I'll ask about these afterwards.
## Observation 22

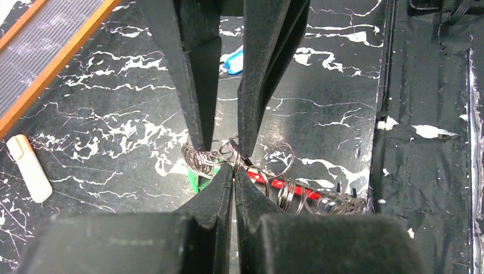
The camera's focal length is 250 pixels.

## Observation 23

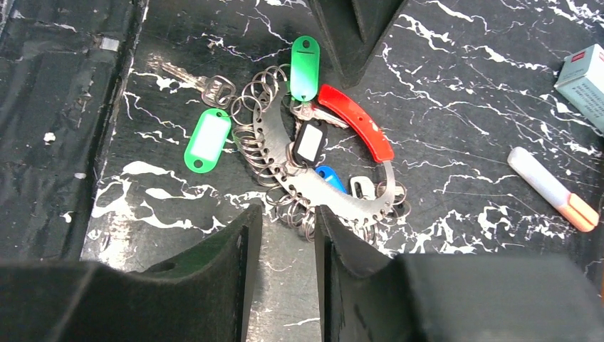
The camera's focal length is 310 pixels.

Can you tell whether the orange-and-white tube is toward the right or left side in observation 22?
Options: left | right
left

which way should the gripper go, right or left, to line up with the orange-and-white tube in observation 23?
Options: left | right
right

